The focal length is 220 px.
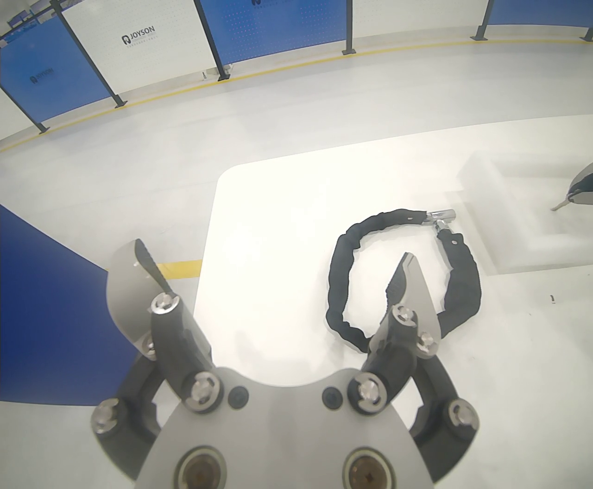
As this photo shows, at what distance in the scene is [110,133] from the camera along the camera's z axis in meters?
2.24

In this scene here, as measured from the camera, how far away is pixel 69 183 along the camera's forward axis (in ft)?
6.12

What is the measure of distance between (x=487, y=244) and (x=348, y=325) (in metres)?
0.24

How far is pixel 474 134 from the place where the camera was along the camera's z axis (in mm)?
438

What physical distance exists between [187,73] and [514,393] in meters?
3.32

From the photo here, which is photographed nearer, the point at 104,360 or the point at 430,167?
the point at 430,167

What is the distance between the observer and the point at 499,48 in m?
1.98

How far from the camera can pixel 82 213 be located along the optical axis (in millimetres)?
1599

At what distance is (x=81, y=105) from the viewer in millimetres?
2553

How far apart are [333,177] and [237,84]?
2.54m

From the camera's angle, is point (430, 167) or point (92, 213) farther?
point (92, 213)

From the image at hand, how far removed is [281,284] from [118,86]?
135.02 inches

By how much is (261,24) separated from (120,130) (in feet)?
6.01

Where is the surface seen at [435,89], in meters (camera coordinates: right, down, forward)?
(1.215, -1.273, 1.720)

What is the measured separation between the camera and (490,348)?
0.776 feet

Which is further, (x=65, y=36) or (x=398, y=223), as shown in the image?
(x=65, y=36)

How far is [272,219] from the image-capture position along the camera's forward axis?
0.41 metres

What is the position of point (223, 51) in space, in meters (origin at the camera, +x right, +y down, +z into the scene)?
(-0.692, -2.100, 2.305)

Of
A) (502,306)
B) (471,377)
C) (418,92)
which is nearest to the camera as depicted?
(471,377)

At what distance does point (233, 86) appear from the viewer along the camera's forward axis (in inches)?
91.06

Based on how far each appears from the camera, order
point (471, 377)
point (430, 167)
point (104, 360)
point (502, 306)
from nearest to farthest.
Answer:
point (471, 377) → point (502, 306) → point (430, 167) → point (104, 360)

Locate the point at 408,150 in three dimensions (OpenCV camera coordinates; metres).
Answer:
(0.247, -0.191, 0.441)

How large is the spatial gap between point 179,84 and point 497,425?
3401mm
